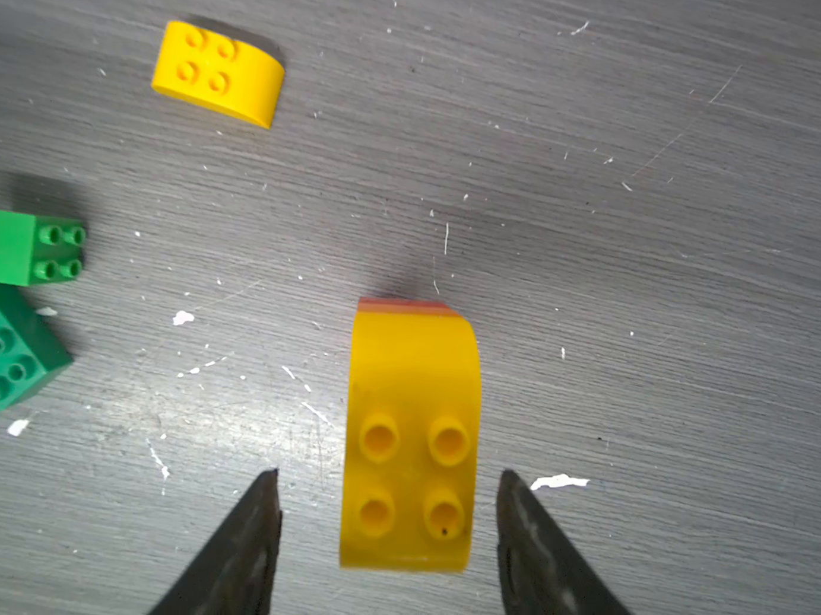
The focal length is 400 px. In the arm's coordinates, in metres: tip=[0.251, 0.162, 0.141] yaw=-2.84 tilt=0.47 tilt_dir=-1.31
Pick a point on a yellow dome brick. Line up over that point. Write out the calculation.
Yellow dome brick: pixel (409, 439)
Spot straight below the gripper: (399, 489)
Offset right in the picture: about 0.002 m
Offset up in the picture: about 0.012 m
Picture right, in the arm's axes = (cos(yaw), sin(yaw)) = (cos(-2.84), sin(-2.84)) = (-0.955, -0.297)
Picture up, in the arm's axes = (-sin(yaw), cos(yaw)) = (0.297, -0.955)
Move = offset right * picture right + offset up * picture up = 0.002 * (-0.955, -0.297) + 0.012 * (0.297, -0.955) = (0.002, -0.012) m
Goal = tip + move = (0.251, 0.162) + (0.002, -0.012) = (0.253, 0.150) m
Distance to move = sqrt(0.002^2 + (-0.012)^2) = 0.012 m
Lined up before moving (within 0.02 m)? 0.012 < 0.02, so yes
